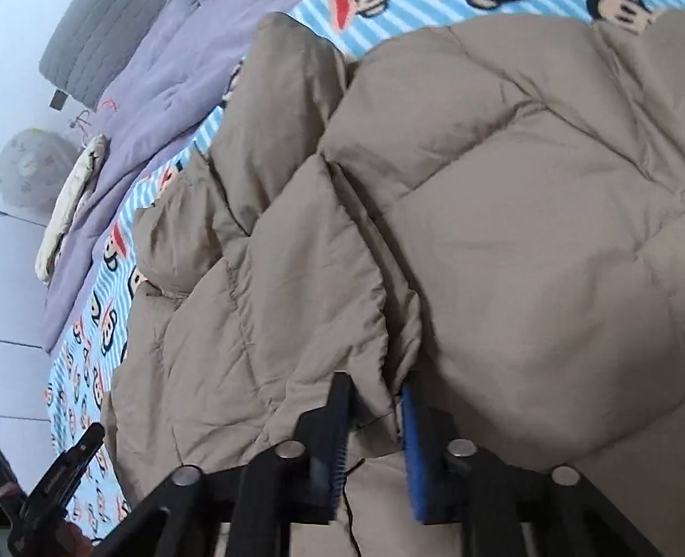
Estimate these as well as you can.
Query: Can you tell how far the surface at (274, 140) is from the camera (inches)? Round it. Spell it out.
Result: seven inches
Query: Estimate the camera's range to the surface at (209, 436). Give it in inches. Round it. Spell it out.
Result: seven inches
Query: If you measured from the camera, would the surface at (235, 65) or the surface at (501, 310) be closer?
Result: the surface at (501, 310)
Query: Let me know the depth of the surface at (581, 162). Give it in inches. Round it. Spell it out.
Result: four inches
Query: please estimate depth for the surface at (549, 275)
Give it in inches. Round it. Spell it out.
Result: four inches
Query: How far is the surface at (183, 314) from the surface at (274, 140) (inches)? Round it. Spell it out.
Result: five inches
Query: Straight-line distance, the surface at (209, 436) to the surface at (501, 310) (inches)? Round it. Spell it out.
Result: seven inches
